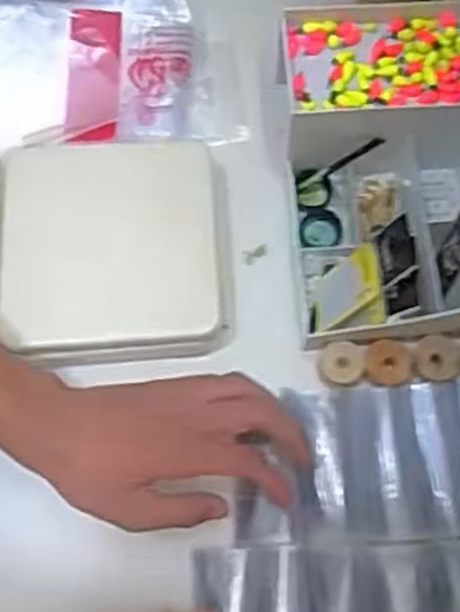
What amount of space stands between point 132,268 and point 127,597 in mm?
209

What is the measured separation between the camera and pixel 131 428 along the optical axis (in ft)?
1.61

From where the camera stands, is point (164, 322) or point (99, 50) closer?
point (164, 322)

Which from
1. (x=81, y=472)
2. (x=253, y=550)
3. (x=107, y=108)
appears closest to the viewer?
(x=81, y=472)

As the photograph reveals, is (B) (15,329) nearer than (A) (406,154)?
Yes

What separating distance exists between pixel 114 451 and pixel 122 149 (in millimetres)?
226

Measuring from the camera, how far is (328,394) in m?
0.58

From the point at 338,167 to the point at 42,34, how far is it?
0.852 feet

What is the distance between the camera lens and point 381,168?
2.082ft

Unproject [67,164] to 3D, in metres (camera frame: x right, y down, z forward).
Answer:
(-0.120, -0.105, 0.604)

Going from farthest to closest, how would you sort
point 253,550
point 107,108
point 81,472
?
point 107,108
point 253,550
point 81,472

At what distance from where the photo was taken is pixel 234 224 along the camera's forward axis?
64.0cm

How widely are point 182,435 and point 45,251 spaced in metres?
0.18

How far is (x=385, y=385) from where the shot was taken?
583mm

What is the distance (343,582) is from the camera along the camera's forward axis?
0.55 metres

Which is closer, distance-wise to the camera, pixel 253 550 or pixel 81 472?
pixel 81 472

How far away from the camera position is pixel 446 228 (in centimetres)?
57.2

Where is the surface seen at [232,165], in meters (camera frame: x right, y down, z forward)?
(0.002, -0.112, 0.651)

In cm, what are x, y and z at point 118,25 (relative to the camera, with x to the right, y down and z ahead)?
(-9.0, -22.6, 64.5)

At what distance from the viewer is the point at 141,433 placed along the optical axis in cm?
49.2

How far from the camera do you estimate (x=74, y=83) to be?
2.088 feet

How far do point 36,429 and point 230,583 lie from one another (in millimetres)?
163

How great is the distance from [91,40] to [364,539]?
1.371ft
